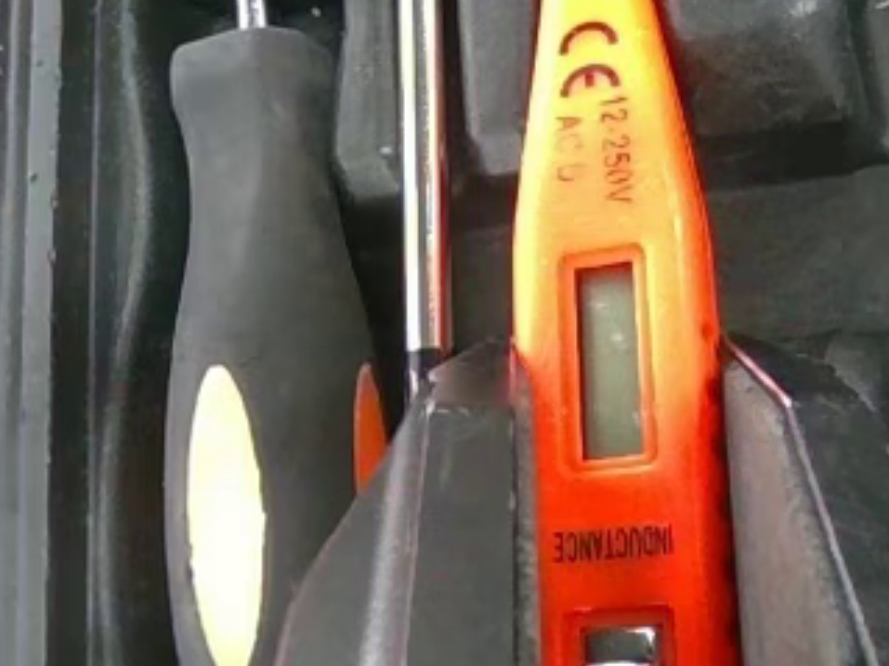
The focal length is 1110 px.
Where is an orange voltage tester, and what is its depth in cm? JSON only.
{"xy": [603, 480], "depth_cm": 8.7}
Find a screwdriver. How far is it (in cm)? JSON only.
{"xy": [263, 480], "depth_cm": 11.2}
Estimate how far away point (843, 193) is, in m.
0.115
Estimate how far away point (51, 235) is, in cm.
12.1
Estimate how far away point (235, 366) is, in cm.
11.5
